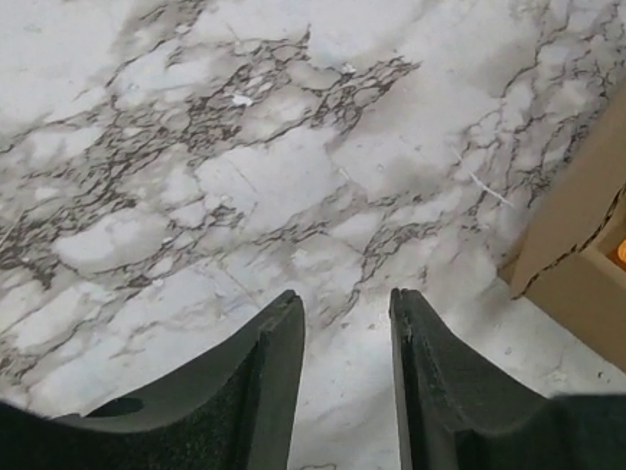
[request] dist the surface at (443, 182) to the surface at (403, 49)? A rough figure will do.
[reply] approx. 3 in
[request] Looking at this photo, what's the depth of the surface at (273, 81)? A rough figure will do.
[reply] approx. 10 in
[request] Looking at this photo, what's the depth of the surface at (403, 49)? A rough figure will do.
[reply] approx. 11 in
[request] Looking at this photo, is the surface at (227, 77) or the surface at (479, 389) farther from where the picture was taken?
[reply] the surface at (227, 77)
[request] From where this photo was taken, how far away is the surface at (548, 278)? A rough figure will do.
[reply] approx. 8 in
[request] If I drew a straight line from the surface at (416, 166) to the surface at (227, 77), how long would it be? A rough figure will do.
[reply] approx. 4 in
